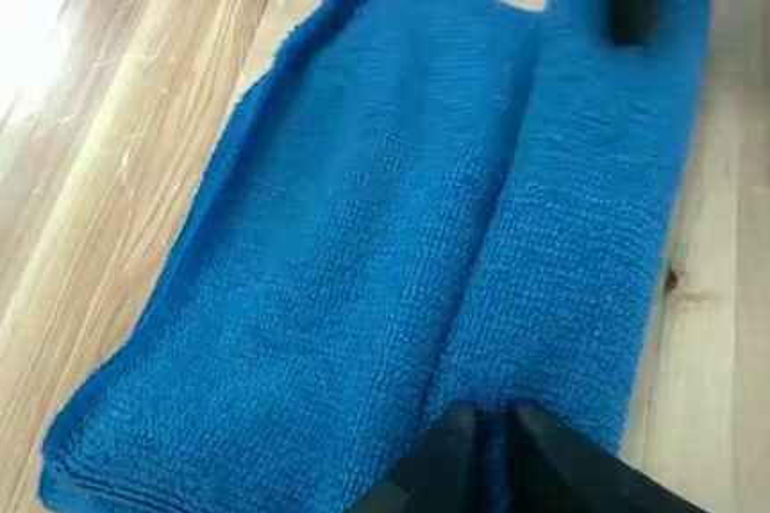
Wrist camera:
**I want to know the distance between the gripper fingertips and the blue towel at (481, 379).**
1.0 centimetres

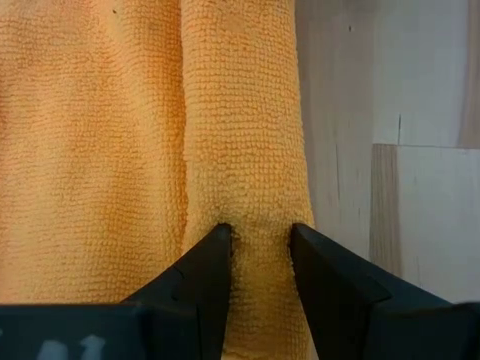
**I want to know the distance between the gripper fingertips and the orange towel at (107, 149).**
7.0 centimetres

